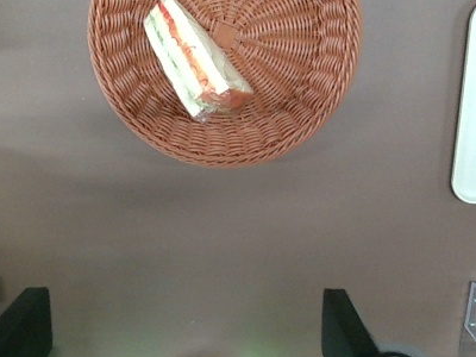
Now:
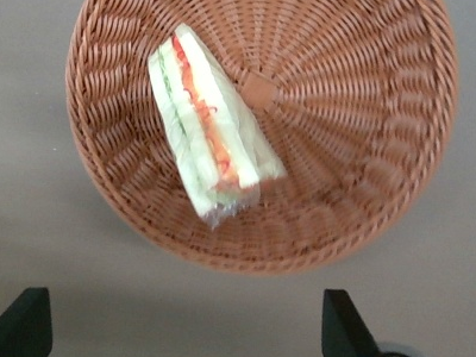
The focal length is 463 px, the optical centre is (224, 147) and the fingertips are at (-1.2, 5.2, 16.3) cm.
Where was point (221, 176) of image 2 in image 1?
[203, 88]
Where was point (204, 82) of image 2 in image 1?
[184, 30]
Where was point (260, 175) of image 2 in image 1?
[229, 85]
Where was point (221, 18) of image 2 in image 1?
out of view
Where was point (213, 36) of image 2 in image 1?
out of view
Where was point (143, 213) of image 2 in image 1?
[155, 132]
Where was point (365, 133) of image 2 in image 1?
[306, 55]
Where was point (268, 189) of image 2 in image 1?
[241, 103]
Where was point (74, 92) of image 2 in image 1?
[95, 50]
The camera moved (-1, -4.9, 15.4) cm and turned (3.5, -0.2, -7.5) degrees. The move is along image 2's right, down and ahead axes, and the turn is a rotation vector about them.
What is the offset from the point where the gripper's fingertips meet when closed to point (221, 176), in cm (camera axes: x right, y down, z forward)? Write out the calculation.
Match in image 1: (203, 88)
Lens distortion: small
With the camera's turn undone = (203, 88) rotated by (-3.5, 0.2, 7.5) degrees = (211, 114)
Disparity in y = 114 - 176 = -62 px
Pixels from centre = 114 - 147 = -33 px
Depth = (focal length · move down - pixels from centre · move ahead) / disparity = (463 · (-4.9) - (-33) · 15.4) / (-62) = (-2268.7 - (-508.2)) / (-62) = -1760.5 / (-62) = 28.4 cm
Right of the camera = (x - centre x) · depth / focal length = (221 - 224) · 28.4 / 463 = -0.2 cm
Down from the camera = (y - centre y) · depth / focal length = (176 - 147) · 28.4 / 463 = 1.8 cm
From the fingertips = (right, down, depth) - fingertips = (-0.2, 1.8, 28.4) - (-1.2, 5.2, 16.3) = (1.0, -3.4, 12.1) cm
Between the fingers? no
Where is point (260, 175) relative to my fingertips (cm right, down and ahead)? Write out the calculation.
Match in image 1: (229, 85)
Lens distortion: small
With the camera's turn undone = (229, 85) rotated by (-3.5, 0.2, 7.5) degrees = (237, 115)
Disparity in y = 115 - 175 = -60 px
Pixels from centre = 115 - 147 = -32 px
Depth = (focal length · move down - pixels from centre · move ahead) / disparity = (463 · (-4.9) - (-32) · 15.4) / (-60) = (-2268.7 - (-492.8)) / (-60) = -1775.9 / (-60) = 29.6 cm
Right of the camera = (x - centre x) · depth / focal length = (260 - 224) · 29.6 / 463 = 2.3 cm
Down from the camera = (y - centre y) · depth / focal length = (175 - 147) · 29.6 / 463 = 1.8 cm
From the fingertips = (right, down, depth) - fingertips = (2.3, 1.8, 29.6) - (-1.2, 5.2, 16.3) = (3.5, -3.4, 13.3) cm
Between the fingers? no
